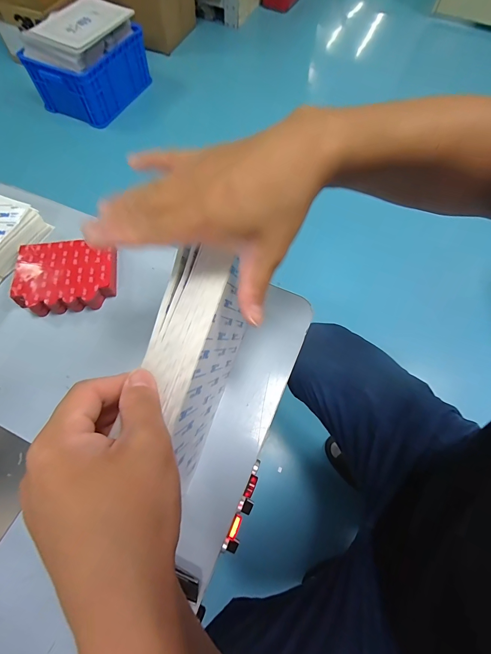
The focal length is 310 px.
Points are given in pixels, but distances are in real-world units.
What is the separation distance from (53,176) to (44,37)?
1.909 ft

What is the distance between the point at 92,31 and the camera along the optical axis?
3.759 feet

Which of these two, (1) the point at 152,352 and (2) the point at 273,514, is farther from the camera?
(2) the point at 273,514

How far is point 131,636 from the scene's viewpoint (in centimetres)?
12.4

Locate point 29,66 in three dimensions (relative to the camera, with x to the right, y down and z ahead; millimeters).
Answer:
(-842, -1017, 1227)

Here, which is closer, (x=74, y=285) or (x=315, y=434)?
(x=74, y=285)

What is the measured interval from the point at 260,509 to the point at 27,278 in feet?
2.356

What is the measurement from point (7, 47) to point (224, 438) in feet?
6.481

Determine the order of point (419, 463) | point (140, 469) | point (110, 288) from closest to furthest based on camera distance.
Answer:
point (140, 469)
point (110, 288)
point (419, 463)

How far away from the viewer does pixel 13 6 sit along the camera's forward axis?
1.275 metres

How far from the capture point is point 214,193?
7.76 inches

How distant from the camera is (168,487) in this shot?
6.06 inches

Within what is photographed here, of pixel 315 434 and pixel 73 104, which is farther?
pixel 73 104

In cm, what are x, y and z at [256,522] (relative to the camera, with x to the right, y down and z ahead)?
(2.6, 47.4, 76.1)

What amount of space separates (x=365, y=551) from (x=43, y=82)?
184.0cm

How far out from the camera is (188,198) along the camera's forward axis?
208 millimetres

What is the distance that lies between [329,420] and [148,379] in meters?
0.437

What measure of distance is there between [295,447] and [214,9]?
2.195 meters

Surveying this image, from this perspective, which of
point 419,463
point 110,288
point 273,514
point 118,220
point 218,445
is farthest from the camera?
point 273,514

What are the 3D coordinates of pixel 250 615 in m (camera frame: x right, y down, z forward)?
(0.008, 0.459, 0.501)

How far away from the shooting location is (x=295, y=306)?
1.254ft

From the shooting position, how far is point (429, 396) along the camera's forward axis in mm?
512

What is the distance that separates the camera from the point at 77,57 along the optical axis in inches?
45.18
